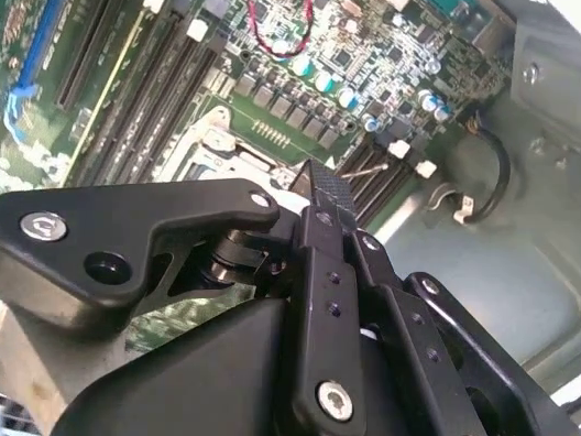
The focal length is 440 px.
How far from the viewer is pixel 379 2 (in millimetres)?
202

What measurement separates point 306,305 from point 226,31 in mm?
166

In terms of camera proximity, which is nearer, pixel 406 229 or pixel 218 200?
pixel 218 200

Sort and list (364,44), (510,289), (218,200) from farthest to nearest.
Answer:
(364,44) → (510,289) → (218,200)

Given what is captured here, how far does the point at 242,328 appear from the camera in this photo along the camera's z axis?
78mm

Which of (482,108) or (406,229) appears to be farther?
(406,229)

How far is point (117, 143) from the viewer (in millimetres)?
229

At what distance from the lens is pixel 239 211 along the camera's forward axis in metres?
0.102

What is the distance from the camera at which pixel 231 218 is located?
0.100m

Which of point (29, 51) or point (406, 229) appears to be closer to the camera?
point (29, 51)

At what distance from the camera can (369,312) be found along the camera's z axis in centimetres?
10.3

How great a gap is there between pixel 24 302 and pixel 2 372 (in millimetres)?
17

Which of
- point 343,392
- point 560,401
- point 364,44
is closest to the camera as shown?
point 343,392

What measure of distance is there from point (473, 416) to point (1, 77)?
211 millimetres

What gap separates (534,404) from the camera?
0.090m

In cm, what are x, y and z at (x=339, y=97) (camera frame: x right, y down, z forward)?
(2.5, -6.1, 21.9)

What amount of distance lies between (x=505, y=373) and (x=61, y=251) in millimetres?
93

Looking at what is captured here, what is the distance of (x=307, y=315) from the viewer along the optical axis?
0.078 m

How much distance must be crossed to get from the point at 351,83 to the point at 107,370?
0.624 ft

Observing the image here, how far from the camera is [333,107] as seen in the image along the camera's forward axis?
0.228m

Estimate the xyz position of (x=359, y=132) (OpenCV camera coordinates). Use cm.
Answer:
(3.8, -4.7, 23.7)

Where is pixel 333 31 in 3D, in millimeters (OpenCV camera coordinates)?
(21, -90, 208)

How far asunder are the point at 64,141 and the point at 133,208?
0.578 feet
